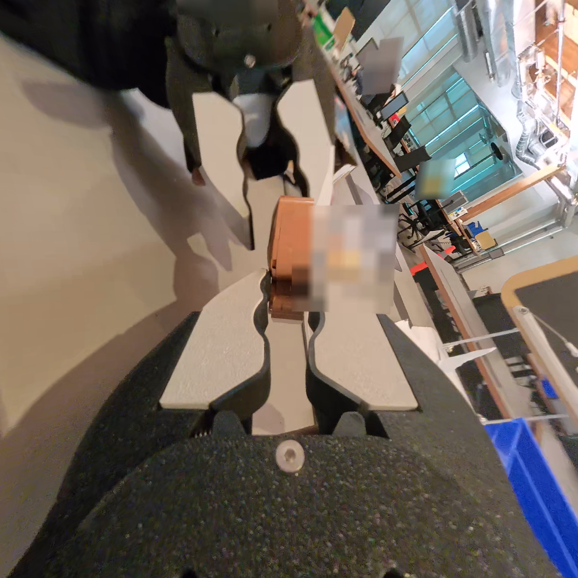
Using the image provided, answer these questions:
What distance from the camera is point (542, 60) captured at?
4308 millimetres

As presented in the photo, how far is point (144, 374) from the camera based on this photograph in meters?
0.070

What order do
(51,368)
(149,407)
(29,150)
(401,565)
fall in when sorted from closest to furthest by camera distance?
(401,565), (149,407), (51,368), (29,150)

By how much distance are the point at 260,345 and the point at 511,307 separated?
572mm

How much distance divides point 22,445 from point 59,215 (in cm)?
12.5

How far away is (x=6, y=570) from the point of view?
9.0 cm

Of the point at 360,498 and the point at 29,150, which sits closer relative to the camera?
the point at 360,498

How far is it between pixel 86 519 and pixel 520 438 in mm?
466

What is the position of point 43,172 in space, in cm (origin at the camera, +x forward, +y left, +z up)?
(15.5, 15.7, 7.4)

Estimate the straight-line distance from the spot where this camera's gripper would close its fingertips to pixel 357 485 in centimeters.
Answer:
10.9

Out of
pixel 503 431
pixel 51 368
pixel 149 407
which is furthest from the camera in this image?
pixel 503 431

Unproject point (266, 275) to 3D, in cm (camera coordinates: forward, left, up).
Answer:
(11.7, 1.1, 0.6)

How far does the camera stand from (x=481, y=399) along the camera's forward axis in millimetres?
1381

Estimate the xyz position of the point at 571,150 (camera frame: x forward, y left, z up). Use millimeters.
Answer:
(4061, -4726, 2322)

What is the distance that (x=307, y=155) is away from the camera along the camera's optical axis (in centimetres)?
14.9

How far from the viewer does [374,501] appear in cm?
4.4

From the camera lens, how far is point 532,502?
30.3 cm

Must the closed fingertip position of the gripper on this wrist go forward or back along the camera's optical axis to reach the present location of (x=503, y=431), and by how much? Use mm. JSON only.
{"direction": "forward", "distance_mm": 144}

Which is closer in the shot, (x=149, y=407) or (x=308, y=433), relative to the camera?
(x=149, y=407)

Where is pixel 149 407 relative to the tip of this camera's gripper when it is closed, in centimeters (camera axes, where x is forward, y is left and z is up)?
(-8.2, 3.5, -4.0)

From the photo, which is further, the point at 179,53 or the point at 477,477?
the point at 179,53

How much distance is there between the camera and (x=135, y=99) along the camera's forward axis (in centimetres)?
23.6

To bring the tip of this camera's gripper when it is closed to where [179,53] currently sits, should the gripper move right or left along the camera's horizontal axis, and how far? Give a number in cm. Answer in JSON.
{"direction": "left", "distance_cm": 6.2}

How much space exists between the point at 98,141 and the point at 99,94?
5.7 cm

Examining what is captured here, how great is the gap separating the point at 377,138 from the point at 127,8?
2919 millimetres

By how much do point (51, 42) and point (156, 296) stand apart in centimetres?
20.9

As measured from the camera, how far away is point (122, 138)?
20.6 centimetres
